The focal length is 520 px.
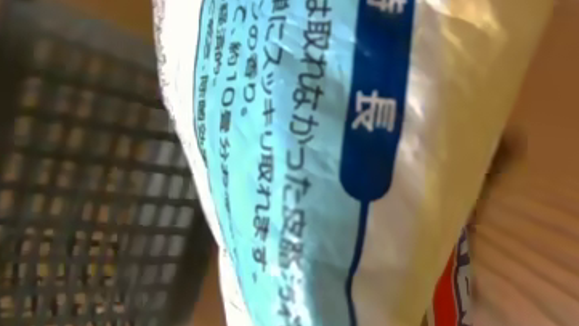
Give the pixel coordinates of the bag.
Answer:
(339, 106)

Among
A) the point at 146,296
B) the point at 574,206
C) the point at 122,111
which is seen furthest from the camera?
the point at 146,296

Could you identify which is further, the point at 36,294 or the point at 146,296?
the point at 146,296

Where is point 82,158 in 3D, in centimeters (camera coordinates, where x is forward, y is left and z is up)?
(51.2, 19.8, 0.5)

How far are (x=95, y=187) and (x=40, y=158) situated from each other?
0.198ft

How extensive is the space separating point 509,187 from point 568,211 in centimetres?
4.1

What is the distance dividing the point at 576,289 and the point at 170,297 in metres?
0.48

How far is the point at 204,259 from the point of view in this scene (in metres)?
0.64

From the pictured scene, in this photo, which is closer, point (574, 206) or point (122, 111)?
point (574, 206)

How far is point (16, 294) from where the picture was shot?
1.734ft

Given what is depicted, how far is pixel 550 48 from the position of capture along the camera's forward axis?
309 mm

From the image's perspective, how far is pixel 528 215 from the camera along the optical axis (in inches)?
11.96

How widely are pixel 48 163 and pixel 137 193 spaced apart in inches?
3.69

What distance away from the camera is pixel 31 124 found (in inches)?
18.71

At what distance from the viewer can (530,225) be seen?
11.89 inches

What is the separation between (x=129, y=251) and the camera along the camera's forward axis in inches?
22.77

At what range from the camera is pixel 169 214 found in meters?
0.59

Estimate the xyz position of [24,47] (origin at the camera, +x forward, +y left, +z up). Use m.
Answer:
(0.447, 0.223, 0.098)
